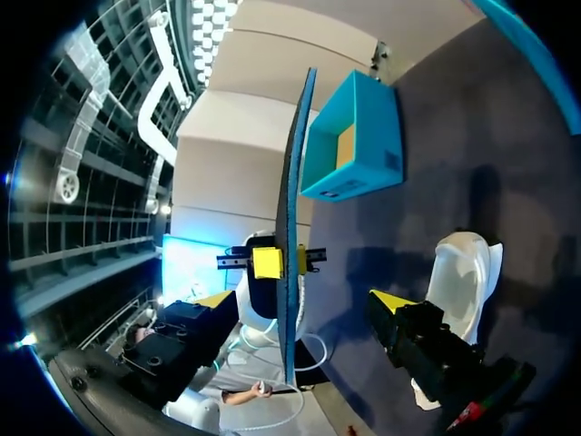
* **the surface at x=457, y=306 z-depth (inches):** 7.6
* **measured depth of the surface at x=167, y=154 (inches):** 161.5
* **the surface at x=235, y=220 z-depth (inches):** 72.4
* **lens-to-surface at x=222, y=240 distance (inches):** 71.6
